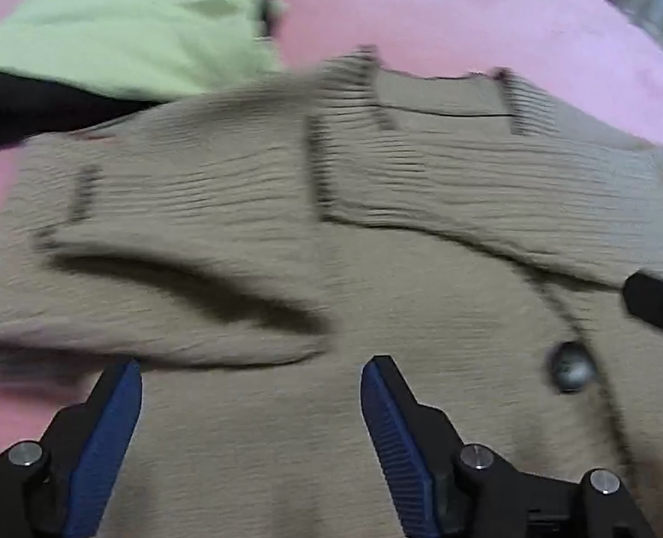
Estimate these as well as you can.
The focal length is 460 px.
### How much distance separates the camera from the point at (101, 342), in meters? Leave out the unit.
0.177

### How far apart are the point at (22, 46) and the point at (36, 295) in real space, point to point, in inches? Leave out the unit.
9.1

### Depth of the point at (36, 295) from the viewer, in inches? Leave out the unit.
7.0

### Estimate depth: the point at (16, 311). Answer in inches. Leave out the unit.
6.6

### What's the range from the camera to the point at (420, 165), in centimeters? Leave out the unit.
28.9

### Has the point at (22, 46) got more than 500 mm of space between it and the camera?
Nope.

